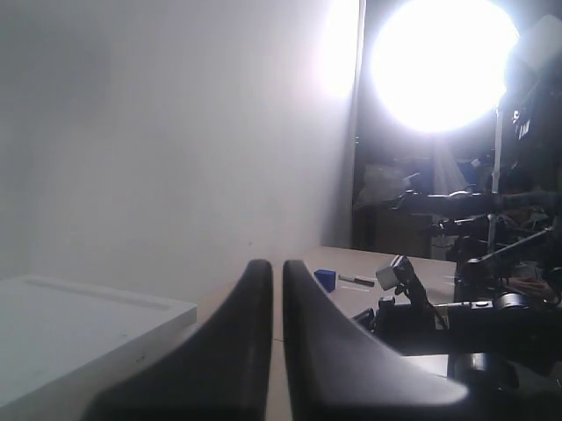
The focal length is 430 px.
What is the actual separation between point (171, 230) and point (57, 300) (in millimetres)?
591

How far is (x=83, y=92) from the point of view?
0.787 meters

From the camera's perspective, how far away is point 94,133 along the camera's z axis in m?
0.815

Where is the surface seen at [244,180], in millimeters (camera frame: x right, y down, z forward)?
(-111, -34, 1370)

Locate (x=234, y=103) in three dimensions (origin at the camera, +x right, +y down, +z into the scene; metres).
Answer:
(-0.133, -0.256, 1.267)

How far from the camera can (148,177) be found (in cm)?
96.3

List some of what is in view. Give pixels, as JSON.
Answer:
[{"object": "small blue block", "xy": [326, 279]}, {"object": "pen-like stick", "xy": [356, 279]}, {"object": "very bright lamp", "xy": [439, 61]}]

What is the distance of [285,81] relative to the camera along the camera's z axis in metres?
1.580

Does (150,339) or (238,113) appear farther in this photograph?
(238,113)

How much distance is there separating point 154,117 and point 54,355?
2.301 feet

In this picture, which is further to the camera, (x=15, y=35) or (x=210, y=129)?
(x=210, y=129)

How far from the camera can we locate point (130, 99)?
892mm

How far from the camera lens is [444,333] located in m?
0.504

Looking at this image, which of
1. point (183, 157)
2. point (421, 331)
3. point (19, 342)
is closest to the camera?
point (19, 342)

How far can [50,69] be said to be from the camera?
0.724m

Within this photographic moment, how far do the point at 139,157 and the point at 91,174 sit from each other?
12.8cm

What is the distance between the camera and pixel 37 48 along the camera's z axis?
0.700m

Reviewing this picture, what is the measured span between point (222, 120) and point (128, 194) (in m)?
0.404
